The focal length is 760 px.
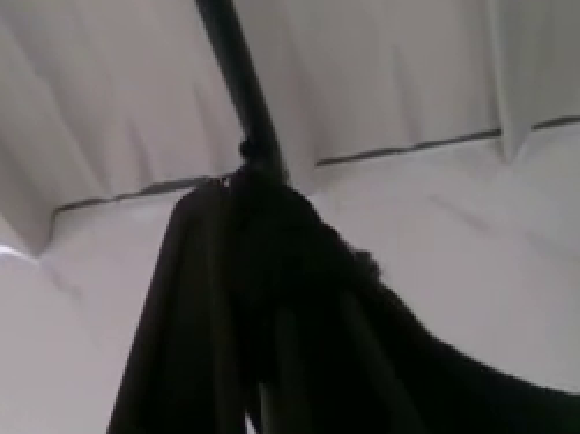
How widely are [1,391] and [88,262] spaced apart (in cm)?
29.7

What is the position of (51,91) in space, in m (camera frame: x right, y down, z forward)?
(-0.432, -0.229, 1.314)

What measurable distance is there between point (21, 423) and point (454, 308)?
75.0cm

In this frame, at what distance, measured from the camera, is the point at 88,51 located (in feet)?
4.144

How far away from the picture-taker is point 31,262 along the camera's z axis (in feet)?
4.800

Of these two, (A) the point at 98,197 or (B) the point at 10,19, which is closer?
(B) the point at 10,19

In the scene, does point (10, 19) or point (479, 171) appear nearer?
point (10, 19)

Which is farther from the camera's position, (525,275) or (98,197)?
(98,197)

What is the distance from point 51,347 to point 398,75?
2.581 ft

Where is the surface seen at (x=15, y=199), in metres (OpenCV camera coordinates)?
(-0.536, -0.034, 1.399)

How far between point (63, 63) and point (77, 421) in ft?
2.038

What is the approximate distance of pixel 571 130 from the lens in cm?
139.6

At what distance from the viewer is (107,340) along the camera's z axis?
1.314m

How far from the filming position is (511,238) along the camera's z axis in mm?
1289

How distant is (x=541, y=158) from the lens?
4.497 ft

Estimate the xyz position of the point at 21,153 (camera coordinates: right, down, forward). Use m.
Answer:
(-0.522, -0.124, 1.399)

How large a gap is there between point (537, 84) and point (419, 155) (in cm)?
22.8

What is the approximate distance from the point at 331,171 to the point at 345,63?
22.5cm

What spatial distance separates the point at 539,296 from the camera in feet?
3.991

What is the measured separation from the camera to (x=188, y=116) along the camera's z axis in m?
1.387

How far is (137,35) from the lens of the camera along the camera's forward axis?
123.8 centimetres
